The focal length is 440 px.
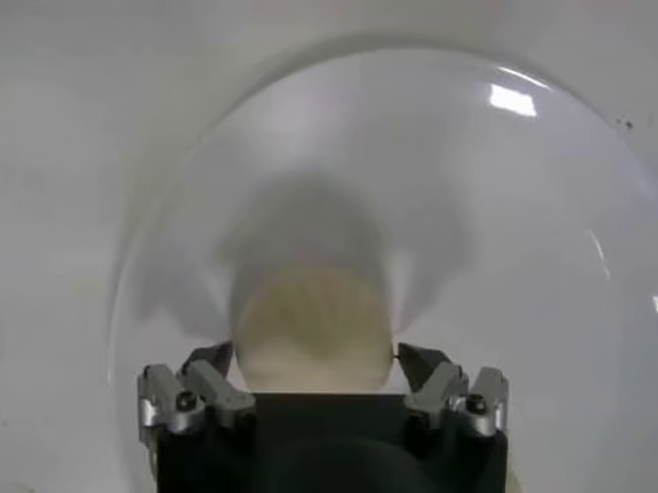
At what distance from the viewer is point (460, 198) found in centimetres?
25.0

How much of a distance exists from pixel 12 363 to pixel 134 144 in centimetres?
13.4

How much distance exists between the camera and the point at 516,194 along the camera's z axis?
0.832 feet

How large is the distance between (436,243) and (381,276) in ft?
0.119

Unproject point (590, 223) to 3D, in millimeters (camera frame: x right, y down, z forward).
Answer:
(145, -13, 254)

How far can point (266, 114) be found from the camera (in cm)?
22.1

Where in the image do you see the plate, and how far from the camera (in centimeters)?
(465, 202), 25.1 centimeters

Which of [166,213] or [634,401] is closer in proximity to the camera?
[166,213]

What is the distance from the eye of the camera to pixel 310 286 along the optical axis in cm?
22.9

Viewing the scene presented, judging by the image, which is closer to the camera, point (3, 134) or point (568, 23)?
point (3, 134)

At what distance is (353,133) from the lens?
0.236 meters

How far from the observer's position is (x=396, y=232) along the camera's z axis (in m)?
0.246

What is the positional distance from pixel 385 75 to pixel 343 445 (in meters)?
0.180

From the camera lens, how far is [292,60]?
24.7cm

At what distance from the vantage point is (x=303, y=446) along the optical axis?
0.439 feet

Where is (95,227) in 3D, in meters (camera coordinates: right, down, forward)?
(-0.126, -0.011, 0.228)

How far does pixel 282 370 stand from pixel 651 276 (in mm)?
210

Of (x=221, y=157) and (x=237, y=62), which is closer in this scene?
(x=221, y=157)

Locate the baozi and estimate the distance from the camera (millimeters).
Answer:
(311, 314), 248 millimeters
